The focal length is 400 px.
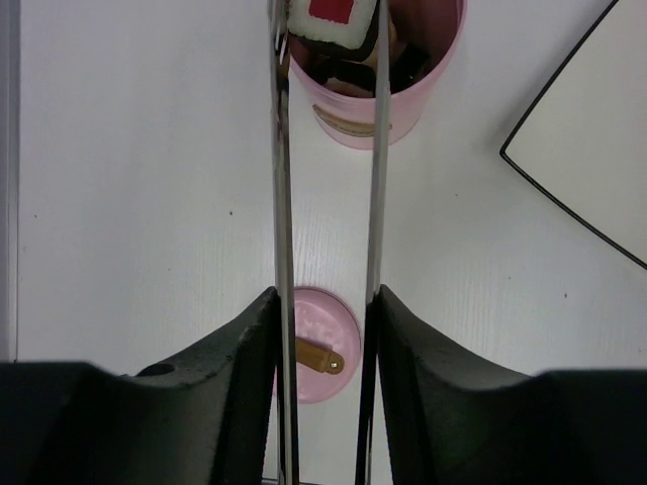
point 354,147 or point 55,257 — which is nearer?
point 354,147

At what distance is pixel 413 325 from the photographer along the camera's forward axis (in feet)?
0.335

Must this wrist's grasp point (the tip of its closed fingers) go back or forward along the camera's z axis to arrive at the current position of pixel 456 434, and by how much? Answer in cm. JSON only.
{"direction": "back", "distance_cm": 9.4}

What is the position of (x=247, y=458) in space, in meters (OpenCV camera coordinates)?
(-0.017, 0.045, 0.083)

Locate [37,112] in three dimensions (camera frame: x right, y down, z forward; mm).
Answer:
(-294, -133, 396)

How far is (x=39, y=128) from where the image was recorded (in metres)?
0.397

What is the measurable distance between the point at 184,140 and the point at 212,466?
36.6 cm

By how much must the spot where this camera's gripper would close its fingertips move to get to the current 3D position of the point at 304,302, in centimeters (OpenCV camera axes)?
(-2.1, 3.6, 21.9)

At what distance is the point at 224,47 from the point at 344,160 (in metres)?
0.157

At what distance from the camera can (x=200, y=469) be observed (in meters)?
0.062

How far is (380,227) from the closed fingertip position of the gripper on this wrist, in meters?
0.229

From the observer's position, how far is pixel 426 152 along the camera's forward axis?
363 millimetres

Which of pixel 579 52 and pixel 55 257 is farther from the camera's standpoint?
pixel 55 257

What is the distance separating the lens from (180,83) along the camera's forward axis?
0.380m

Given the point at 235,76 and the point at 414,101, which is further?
the point at 235,76

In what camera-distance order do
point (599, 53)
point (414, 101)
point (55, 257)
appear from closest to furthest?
point (414, 101)
point (599, 53)
point (55, 257)

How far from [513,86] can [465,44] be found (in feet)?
0.186

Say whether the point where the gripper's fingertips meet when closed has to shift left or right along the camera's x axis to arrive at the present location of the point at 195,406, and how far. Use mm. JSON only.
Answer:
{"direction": "left", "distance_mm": 16}

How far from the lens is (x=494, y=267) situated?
0.364 metres

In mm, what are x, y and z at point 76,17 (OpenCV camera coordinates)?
(-249, -223, 386)

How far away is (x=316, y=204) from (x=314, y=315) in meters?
0.104

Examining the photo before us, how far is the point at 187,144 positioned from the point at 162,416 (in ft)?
1.227

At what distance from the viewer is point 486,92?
13.96 inches

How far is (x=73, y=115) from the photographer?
1.287 ft

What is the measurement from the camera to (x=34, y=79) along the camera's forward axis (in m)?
0.394

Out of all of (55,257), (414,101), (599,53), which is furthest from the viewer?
(55,257)

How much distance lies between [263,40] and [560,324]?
38.2 centimetres
